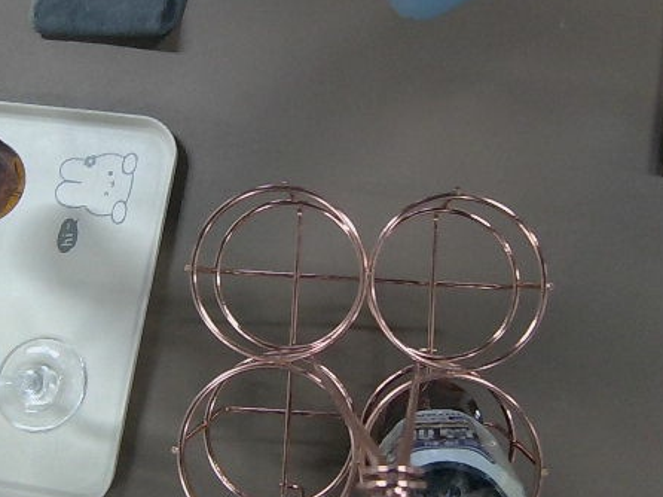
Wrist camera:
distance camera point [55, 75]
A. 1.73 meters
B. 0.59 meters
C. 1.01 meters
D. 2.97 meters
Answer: B
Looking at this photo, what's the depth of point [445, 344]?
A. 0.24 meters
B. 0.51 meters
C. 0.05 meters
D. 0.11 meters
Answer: B
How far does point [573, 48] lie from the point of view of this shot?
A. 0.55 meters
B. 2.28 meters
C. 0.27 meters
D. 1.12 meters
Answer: A
